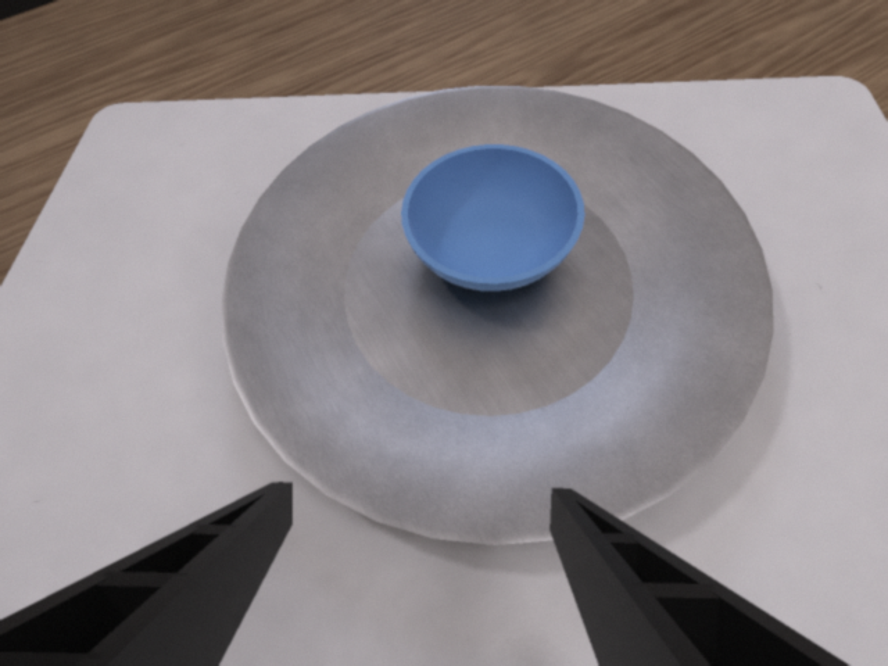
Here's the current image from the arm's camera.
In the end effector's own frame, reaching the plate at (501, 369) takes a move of 3.0 centimeters right, 1.4 centimeters up and 10.2 centimeters forward.
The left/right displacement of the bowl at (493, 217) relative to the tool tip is 3.0 centimeters right.
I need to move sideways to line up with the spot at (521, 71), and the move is 5.5 centimeters right.
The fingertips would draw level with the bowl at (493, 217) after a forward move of 14.4 centimeters.
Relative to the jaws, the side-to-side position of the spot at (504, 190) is 3.6 centimeters right.
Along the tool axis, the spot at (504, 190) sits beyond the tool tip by 14.7 centimeters.
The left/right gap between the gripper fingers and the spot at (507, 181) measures 3.7 centimeters right.
